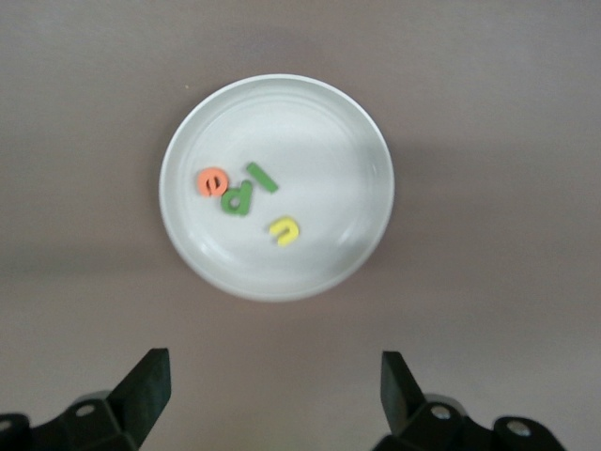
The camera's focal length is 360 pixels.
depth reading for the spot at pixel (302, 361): 40.8 cm.
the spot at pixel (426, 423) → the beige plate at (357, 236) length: 25.2 cm.
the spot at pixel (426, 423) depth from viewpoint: 10.0 cm.
